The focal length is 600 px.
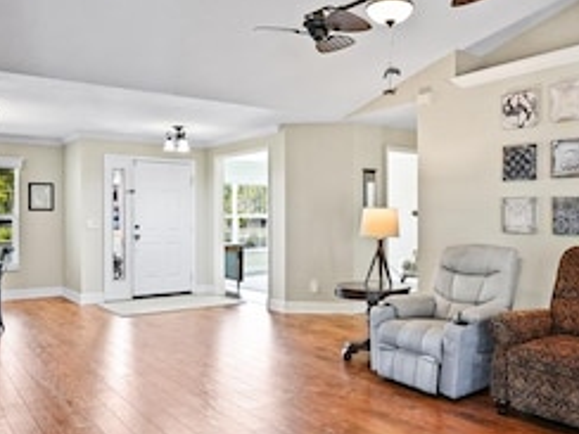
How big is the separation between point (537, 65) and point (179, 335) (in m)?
4.17

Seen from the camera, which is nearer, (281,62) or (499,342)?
(499,342)

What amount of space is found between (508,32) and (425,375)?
297 cm

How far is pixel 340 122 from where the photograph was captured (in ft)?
24.4

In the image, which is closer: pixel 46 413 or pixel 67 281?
pixel 46 413

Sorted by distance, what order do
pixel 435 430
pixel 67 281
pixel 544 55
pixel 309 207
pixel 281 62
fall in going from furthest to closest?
pixel 67 281, pixel 309 207, pixel 281 62, pixel 544 55, pixel 435 430

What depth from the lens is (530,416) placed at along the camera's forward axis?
352cm

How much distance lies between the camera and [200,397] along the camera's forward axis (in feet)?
13.3

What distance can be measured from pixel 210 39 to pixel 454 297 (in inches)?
109

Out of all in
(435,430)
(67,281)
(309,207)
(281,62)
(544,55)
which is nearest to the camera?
(435,430)

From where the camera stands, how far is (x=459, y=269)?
4462mm

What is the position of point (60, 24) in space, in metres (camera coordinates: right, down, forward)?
(-1.60, -1.37, 4.42)

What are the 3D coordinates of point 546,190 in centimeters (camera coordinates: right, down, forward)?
(203, -20, 454)

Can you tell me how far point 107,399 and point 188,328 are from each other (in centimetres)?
248

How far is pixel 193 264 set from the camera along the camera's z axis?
30.2 ft

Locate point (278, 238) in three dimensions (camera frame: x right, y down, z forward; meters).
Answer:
(-0.10, 0.28, 7.74)

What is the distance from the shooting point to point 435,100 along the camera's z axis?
5573 millimetres

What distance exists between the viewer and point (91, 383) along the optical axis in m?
4.45

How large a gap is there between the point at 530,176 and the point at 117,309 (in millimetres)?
5369

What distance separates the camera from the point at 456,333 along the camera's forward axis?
3874mm

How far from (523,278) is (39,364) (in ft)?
13.1

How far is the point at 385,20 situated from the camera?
275cm

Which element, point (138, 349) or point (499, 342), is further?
point (138, 349)
